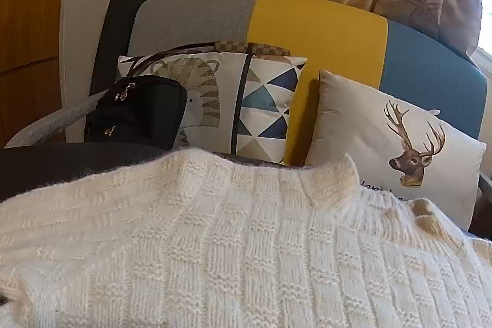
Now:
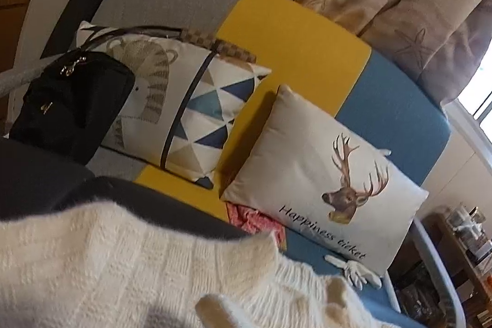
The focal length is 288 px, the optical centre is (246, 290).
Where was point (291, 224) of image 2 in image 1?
hidden
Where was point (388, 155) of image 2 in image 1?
[438, 115]
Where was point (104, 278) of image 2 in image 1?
[199, 197]
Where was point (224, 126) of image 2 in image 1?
[281, 117]
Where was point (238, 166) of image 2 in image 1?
[304, 152]
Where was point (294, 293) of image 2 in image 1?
[382, 209]
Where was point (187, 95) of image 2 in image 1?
[239, 96]
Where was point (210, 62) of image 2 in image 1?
[250, 63]
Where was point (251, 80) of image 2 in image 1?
[292, 70]
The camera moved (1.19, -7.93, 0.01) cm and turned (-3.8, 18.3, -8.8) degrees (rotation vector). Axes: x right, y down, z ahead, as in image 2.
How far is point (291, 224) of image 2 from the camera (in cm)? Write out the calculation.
Match in image 1: hidden, so can't triangulate
Estimated depth: about 70.1 cm
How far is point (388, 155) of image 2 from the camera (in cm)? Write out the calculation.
Match in image 1: (438, 115)
Lens distortion: too large to triangulate
Estimated depth: about 69.3 cm
